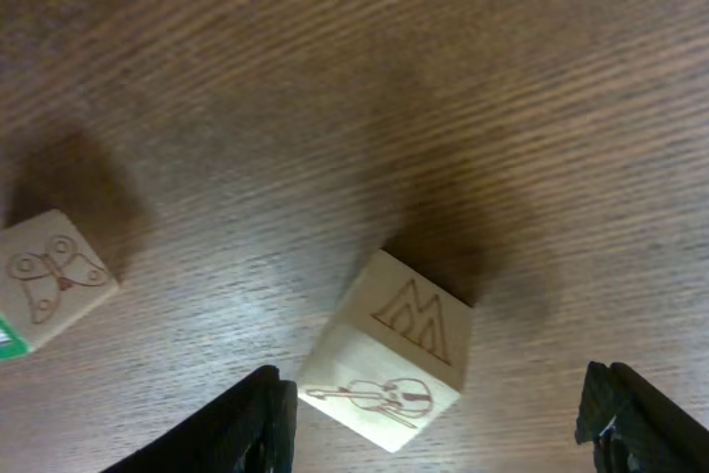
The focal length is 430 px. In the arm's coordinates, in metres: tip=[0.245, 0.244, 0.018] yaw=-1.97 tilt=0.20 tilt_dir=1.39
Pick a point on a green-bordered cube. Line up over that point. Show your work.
Green-bordered cube: pixel (55, 277)
Going straight down, the gripper lands at: (414, 391)
Gap right in the picture ≈ -0.107 m
Gap up in the picture ≈ 0.008 m
Picture right, in the arm's axes = (cos(yaw), sin(yaw)) = (cos(-1.97), sin(-1.97)) = (-0.389, -0.921)
Picture up, in the arm's axes = (-sin(yaw), cos(yaw)) = (0.921, -0.389)
Move = gap right × picture right + gap up × picture up = -0.107 × (-0.389, -0.921) + 0.008 × (0.921, -0.389) = (0.049, 0.095) m
Target = tip + move = (0.245, 0.244) + (0.049, 0.095) = (0.294, 0.339) m
Length of the move = √(0.049² + 0.095²) = 0.107 m
Lined up before moving (within 0.02 m)? 0.107 ≥ 0.02, so no
